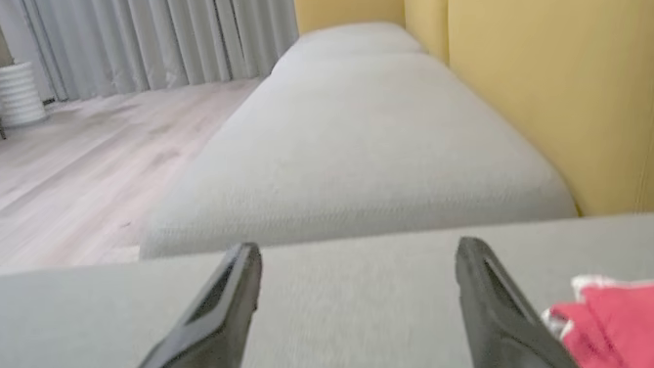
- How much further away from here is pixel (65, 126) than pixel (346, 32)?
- 0.70 m.
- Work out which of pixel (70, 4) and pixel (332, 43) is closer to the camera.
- Pixel (332, 43).
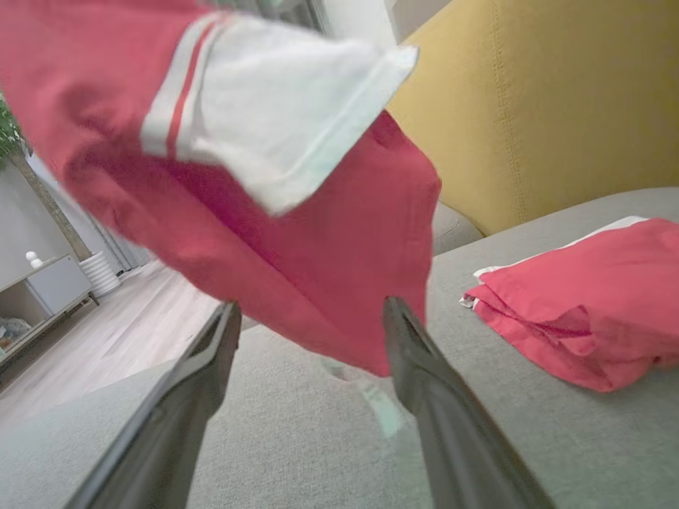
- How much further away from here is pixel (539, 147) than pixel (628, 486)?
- 0.37 m.
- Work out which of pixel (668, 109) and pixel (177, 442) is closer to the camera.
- Pixel (177, 442).
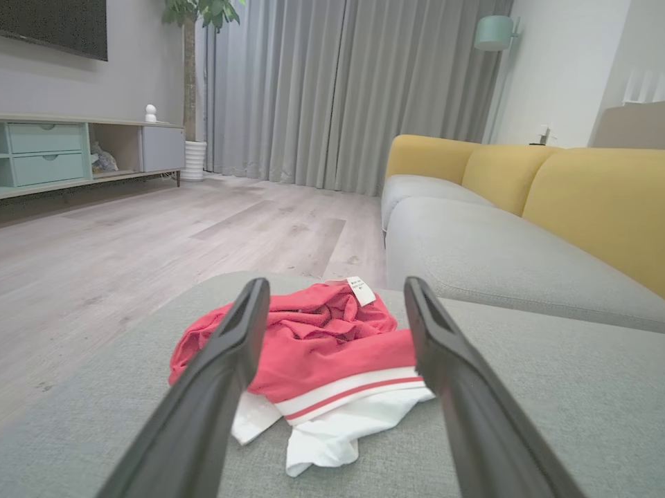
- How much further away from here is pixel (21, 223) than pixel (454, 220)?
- 0.52 m.
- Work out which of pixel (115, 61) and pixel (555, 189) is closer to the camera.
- Pixel (555, 189).
